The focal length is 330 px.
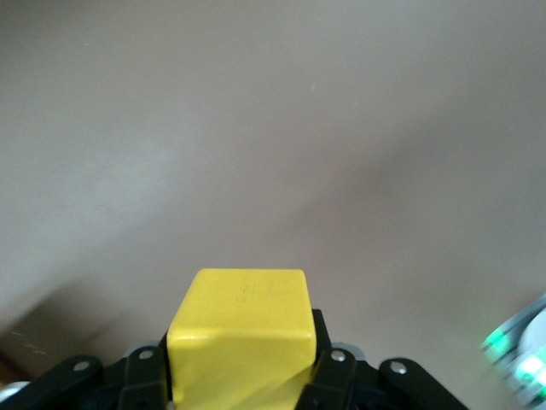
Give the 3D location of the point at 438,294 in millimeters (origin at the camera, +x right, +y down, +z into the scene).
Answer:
(277, 150, 558)

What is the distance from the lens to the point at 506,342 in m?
0.59

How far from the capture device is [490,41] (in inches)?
19.27

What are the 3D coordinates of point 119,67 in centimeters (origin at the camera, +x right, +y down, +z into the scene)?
(-22.0, -19.6, 46.0)

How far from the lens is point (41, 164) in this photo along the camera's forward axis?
1.562 ft

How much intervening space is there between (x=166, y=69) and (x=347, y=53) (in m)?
0.26

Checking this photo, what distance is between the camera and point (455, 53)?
489 mm

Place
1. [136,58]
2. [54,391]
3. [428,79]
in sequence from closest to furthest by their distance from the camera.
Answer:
[54,391] → [136,58] → [428,79]

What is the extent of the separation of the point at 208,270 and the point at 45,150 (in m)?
0.45

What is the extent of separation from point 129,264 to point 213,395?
17.46 inches

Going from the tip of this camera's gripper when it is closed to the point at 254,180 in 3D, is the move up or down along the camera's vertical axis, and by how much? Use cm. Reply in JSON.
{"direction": "up", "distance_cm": 9.9}

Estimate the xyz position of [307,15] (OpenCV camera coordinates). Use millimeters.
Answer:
(46, -270, 465)

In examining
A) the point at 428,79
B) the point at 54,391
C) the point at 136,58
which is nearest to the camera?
the point at 54,391

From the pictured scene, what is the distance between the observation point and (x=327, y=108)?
490mm

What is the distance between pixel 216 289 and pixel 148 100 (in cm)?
41.1

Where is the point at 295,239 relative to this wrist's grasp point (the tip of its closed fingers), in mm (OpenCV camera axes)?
(43, -7, 359)

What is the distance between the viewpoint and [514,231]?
0.55 meters

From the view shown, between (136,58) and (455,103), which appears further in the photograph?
(455,103)

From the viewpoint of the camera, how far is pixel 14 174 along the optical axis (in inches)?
18.74

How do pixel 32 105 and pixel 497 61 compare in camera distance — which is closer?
pixel 32 105

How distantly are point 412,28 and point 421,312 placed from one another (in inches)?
17.78

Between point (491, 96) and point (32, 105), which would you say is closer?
point (32, 105)

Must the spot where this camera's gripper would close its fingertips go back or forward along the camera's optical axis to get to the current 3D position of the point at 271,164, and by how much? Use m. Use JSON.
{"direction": "forward", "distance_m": 0.335}

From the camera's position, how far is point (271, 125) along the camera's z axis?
0.49 m

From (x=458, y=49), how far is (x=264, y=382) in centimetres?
55.0

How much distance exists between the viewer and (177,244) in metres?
0.51

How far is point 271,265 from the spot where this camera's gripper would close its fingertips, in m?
0.37
